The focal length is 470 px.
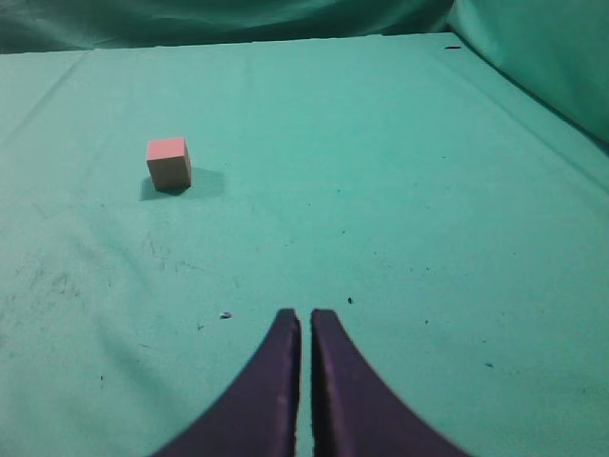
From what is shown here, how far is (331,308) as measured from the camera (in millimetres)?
286

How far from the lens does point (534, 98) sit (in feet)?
1.570

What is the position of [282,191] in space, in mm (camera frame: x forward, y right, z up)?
(383, -20, 16)

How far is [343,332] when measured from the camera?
0.105 meters

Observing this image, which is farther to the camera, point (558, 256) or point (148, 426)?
point (558, 256)

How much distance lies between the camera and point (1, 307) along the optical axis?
0.992 ft

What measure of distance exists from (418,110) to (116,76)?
37.8 cm

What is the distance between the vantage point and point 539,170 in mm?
383

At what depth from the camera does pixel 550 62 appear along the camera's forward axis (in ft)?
1.468

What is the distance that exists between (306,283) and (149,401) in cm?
11.3

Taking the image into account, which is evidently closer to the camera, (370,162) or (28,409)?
(28,409)

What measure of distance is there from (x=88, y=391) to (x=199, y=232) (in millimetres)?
132

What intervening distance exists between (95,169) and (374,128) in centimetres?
26.2

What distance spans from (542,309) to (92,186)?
1.174 ft

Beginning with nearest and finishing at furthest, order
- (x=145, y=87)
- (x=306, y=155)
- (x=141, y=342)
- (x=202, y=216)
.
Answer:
(x=141, y=342), (x=202, y=216), (x=306, y=155), (x=145, y=87)

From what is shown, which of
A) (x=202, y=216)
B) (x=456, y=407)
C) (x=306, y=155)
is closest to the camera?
(x=456, y=407)

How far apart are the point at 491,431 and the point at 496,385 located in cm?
2.6

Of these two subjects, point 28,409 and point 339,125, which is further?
point 339,125

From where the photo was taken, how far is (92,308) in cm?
29.8

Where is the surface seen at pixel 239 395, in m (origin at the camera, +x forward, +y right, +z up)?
(0.078, -0.011, -0.031)

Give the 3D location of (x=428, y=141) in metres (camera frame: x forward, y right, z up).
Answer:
(0.430, 0.112, 0.064)

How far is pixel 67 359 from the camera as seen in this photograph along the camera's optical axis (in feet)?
0.884

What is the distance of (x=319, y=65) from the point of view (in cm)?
58.2
